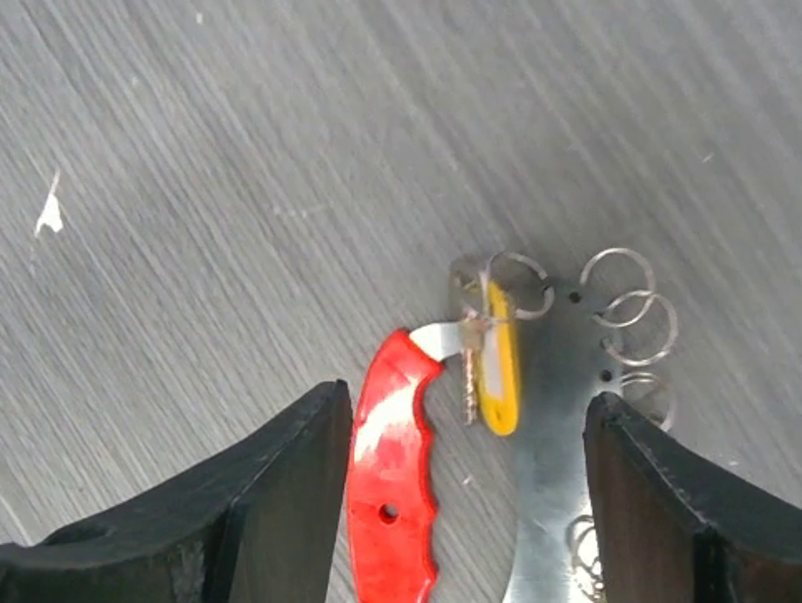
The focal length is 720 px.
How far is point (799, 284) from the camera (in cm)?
22.5
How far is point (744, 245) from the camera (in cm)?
22.5
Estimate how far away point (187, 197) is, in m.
0.238
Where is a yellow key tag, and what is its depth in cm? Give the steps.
Pixel: (500, 363)
Edge pixels: (497, 287), (497, 433)
Span in pixels = 433 - 287 = 146 px
True span ≈ 4.6 cm
Distance = focal length × true span / span in pixels = 720 × 4.6 / 146 = 22.7 cm
